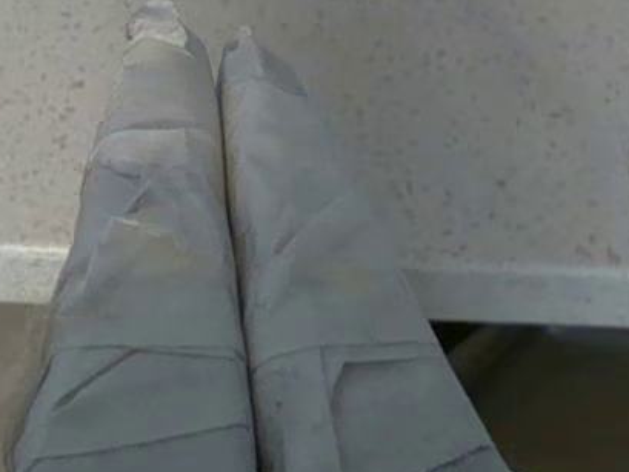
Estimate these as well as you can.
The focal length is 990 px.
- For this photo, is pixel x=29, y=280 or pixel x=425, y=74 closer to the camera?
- pixel x=29, y=280
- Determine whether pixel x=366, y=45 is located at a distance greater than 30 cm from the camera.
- yes
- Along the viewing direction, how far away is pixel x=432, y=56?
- 37.0 cm
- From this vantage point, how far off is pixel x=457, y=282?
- 33.7 cm
